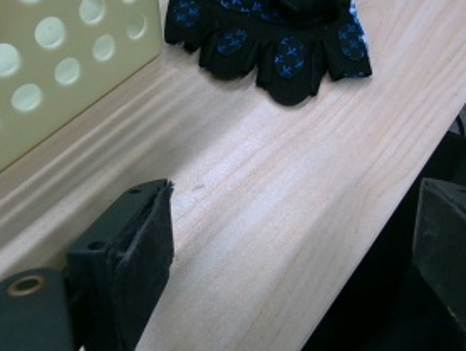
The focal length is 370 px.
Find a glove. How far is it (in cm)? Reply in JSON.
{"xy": [269, 26], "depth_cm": 16.4}
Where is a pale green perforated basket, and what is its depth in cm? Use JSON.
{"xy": [64, 36], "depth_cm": 10.9}
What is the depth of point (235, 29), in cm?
16.0
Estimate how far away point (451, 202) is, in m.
0.08
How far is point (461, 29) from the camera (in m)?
0.19
